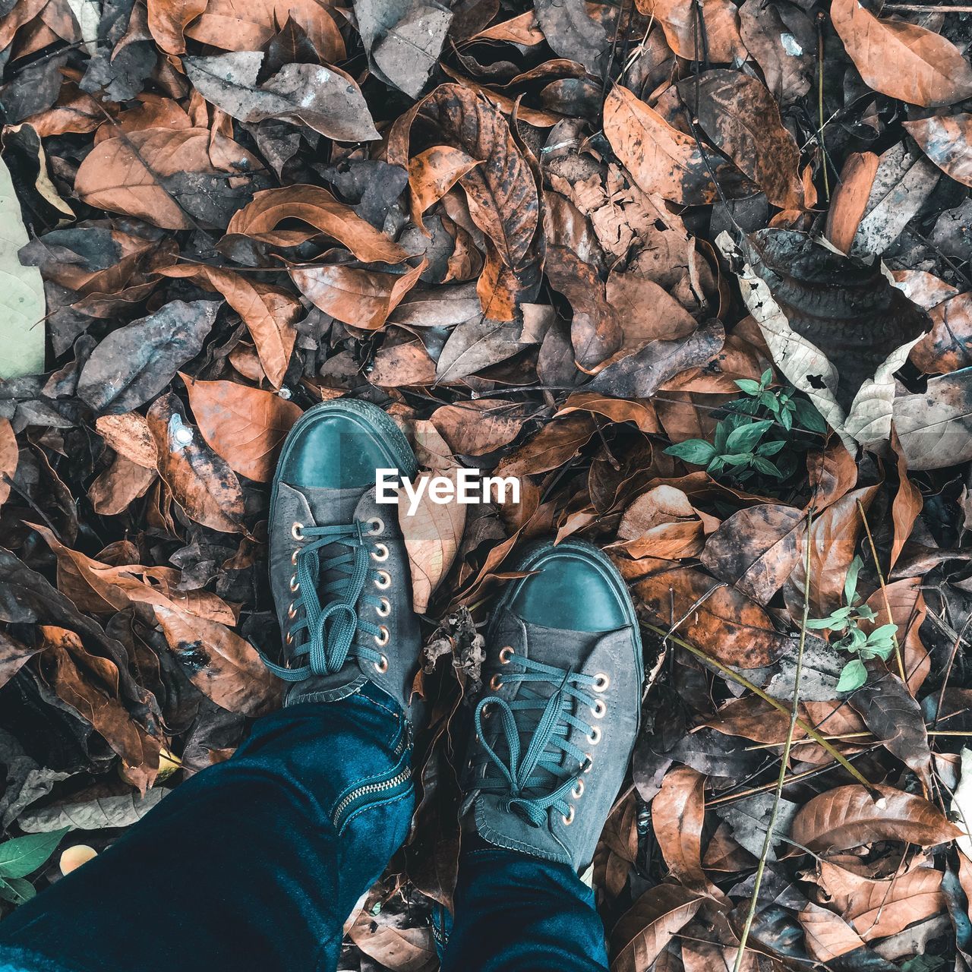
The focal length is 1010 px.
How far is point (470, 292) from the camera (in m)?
0.671
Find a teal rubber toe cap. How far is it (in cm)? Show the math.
Location: (343, 447)
Edges: (281, 455), (405, 440)
Span in pixels = sqrt((405 - 281)^2 + (455 - 440)^2) = 125 px
Real span ≈ 8.7 cm
Distance from the camera = focal length * real span / span in pixels = 1010 * 8.7 / 125 = 70.3 cm
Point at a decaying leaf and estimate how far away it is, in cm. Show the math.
Location: (831, 329)
Edges: (763, 231), (889, 436)
Span in pixels = sqrt((889 - 763)^2 + (436 - 231)^2) = 241 px
Real span ≈ 15.2 cm
Distance from the camera = focal length * real span / span in pixels = 1010 * 15.2 / 241 = 63.7 cm
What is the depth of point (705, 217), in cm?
67.1
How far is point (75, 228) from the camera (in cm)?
68.1
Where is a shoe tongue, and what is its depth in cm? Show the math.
Location: (329, 517)
Edges: (326, 696), (333, 490)
Span in pixels = sqrt((333 - 326)^2 + (696 - 490)^2) = 206 px
Real span ≈ 14.7 cm
Distance from the camera = focal length * real span / span in pixels = 1010 * 14.7 / 206 = 72.1 cm
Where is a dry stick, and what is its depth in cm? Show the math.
Location: (765, 699)
Edges: (642, 621), (880, 794)
Span in pixels = sqrt((880 - 642)^2 + (794 - 621)^2) = 294 px
Real span ≈ 19.4 cm
Distance from the camera = focal length * real span / span in pixels = 1010 * 19.4 / 294 = 66.6 cm
